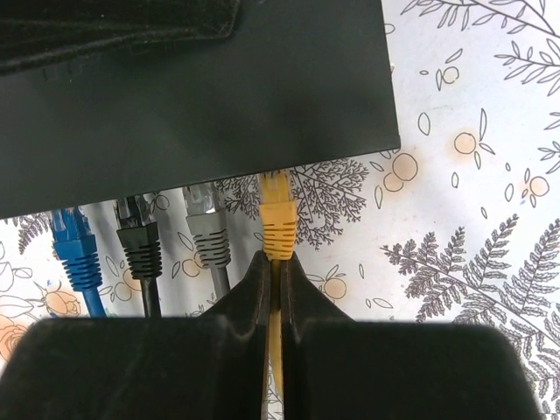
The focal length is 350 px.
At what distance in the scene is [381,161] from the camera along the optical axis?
5.45 inches

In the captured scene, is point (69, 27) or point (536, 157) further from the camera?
point (536, 157)

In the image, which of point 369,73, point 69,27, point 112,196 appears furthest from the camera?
point 112,196

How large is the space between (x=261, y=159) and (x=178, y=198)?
51 mm

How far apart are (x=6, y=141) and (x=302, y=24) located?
0.119 meters

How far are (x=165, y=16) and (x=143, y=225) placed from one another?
3.13 inches

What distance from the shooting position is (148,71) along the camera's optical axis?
0.118m

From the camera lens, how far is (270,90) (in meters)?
0.113

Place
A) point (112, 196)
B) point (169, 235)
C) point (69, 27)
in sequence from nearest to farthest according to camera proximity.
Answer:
point (69, 27) → point (112, 196) → point (169, 235)

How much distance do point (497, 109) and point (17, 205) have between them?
19.1 centimetres

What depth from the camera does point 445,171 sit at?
136mm

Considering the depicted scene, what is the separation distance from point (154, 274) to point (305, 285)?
7.1cm

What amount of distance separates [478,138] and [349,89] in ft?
0.201

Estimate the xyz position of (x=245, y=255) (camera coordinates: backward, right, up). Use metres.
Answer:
(-0.154, -0.016, -0.018)

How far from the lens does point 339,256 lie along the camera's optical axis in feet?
0.491

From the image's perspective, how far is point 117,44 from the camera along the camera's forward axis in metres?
0.083

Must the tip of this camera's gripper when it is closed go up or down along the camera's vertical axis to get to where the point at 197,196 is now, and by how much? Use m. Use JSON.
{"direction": "up", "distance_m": 0.026}

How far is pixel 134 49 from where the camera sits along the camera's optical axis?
0.116 metres

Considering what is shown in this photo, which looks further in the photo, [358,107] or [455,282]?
[455,282]

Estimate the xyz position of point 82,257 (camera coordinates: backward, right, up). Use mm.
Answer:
(-140, -81, -18)

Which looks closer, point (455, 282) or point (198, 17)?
point (198, 17)

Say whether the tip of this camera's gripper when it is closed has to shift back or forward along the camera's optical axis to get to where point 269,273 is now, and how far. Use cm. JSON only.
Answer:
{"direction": "back", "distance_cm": 3.4}

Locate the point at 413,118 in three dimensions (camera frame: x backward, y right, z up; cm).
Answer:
(-13.3, 5.2, 3.7)

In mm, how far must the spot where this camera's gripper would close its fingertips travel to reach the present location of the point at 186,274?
45

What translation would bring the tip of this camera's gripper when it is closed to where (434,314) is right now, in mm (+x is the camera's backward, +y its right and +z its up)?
(-1, 69, -25)

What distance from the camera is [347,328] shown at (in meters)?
0.034

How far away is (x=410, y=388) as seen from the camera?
0.101ft
